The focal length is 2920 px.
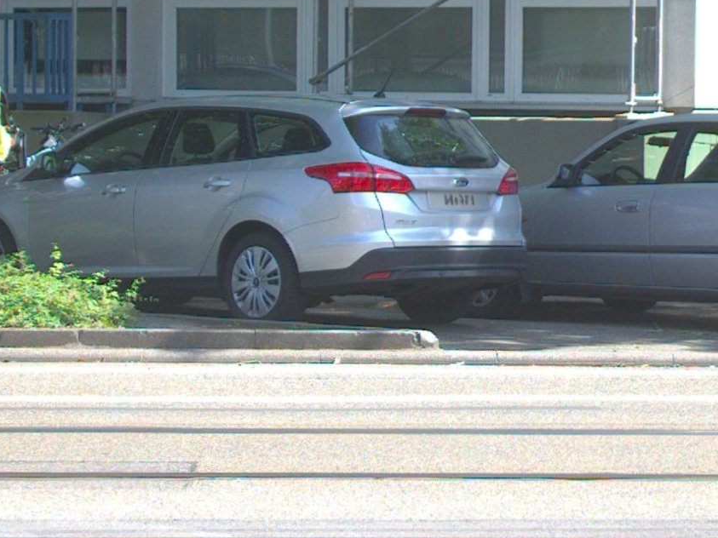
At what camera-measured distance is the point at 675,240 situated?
18822 mm

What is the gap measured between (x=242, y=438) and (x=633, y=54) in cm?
1475

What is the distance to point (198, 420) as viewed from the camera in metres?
13.3

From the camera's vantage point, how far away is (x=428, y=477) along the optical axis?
449 inches

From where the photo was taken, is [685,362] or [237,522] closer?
[237,522]

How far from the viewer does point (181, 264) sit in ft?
61.8

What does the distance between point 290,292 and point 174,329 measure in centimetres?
88

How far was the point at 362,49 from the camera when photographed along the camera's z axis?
1092 inches

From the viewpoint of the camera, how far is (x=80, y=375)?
15.8 metres

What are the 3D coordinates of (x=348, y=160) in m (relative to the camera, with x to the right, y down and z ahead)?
(-0.06, -0.66, 17.83)

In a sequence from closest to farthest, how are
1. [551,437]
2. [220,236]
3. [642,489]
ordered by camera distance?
[642,489] → [551,437] → [220,236]

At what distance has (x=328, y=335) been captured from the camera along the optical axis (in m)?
16.7

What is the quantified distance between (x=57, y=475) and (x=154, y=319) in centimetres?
582

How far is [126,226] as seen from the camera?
62.6 ft

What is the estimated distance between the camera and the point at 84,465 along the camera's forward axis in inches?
459

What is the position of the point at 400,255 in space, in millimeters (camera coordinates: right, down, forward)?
(255, -82, 17674)

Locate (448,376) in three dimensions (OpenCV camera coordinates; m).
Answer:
(0.48, 0.57, 15.69)

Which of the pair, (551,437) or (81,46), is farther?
(81,46)

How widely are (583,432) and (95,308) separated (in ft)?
16.5

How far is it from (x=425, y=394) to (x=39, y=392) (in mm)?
1928

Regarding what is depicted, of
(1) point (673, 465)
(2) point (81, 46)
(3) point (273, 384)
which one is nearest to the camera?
(1) point (673, 465)

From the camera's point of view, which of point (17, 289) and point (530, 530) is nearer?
point (530, 530)

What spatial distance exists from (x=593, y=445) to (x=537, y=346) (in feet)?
17.0
